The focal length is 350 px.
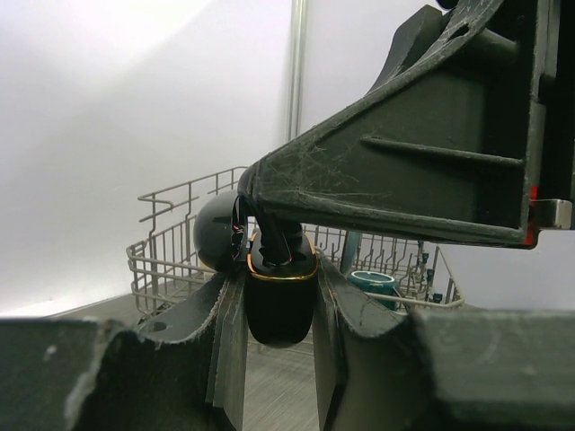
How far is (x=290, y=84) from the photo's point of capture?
1014mm

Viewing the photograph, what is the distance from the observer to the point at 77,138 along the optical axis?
631 mm

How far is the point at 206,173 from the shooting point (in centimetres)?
86.1

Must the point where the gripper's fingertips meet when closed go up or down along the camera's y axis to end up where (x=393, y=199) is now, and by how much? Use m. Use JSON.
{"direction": "up", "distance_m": 0.023}

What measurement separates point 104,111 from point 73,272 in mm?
313

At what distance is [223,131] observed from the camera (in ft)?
2.862

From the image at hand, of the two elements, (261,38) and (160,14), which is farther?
(261,38)

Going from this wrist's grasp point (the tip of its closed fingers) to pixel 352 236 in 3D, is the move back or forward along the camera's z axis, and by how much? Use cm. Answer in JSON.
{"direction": "forward", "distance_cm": 53.6}

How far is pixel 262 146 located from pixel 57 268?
1.875ft

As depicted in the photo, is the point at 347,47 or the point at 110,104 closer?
the point at 110,104

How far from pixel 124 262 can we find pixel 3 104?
1.159ft

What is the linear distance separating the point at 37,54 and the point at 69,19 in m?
0.082

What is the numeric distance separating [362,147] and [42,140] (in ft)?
2.191

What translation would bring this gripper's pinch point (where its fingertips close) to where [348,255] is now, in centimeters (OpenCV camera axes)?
(12.3, 5.8, 55.8)

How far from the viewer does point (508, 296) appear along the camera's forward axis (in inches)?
29.62

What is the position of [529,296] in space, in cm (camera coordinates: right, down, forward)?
(50.4, 16.5, 72.9)

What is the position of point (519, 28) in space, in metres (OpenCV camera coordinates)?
(0.071, -0.058, 0.107)

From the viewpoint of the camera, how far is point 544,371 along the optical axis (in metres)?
0.030

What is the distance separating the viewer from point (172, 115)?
760 millimetres

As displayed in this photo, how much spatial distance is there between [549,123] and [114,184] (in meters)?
0.728

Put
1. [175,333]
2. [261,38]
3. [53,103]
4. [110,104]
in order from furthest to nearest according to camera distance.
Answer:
[261,38] > [110,104] > [53,103] > [175,333]

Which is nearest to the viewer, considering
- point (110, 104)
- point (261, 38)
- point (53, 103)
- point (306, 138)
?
point (306, 138)

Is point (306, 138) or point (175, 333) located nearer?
point (175, 333)

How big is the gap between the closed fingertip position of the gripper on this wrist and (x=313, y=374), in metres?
0.425

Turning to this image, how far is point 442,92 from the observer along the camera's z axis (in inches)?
4.17

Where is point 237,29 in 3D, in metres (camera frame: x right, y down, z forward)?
(-0.122, -0.453, 0.842)

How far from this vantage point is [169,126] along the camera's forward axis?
29.96 inches
